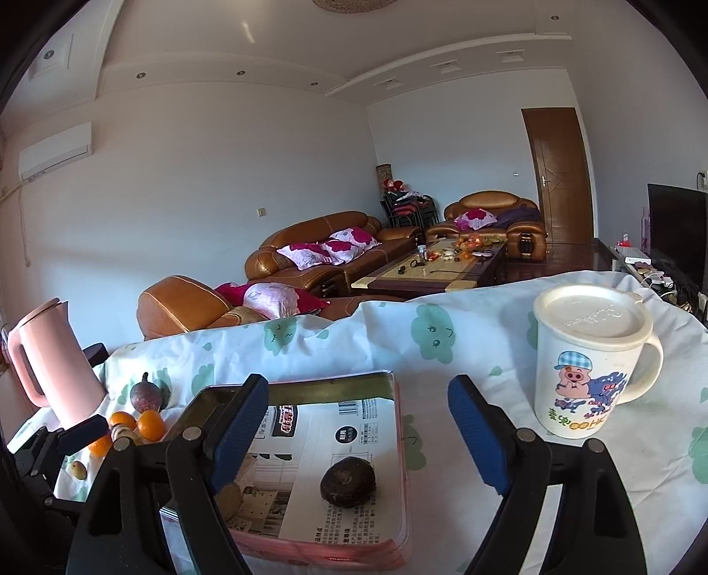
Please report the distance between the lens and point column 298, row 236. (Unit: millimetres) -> ~2833 millimetres.
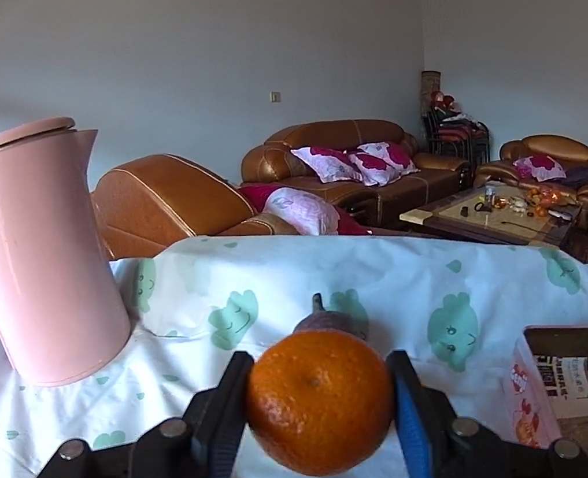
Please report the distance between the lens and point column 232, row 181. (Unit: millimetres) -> ~2671 millimetres.
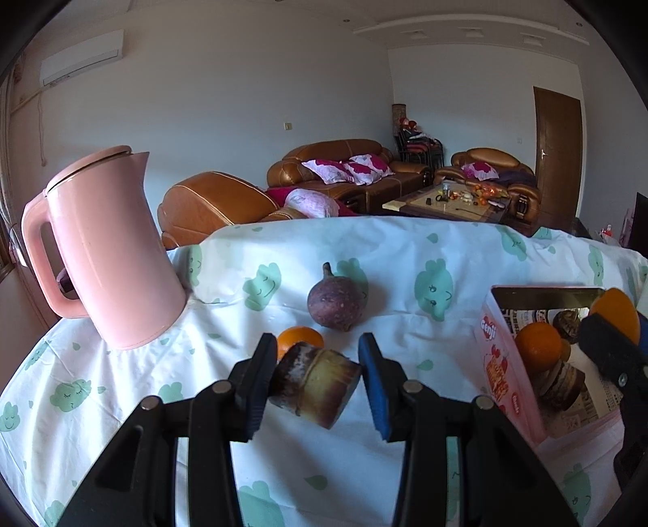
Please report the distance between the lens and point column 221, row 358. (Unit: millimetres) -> ~194 millimetres.
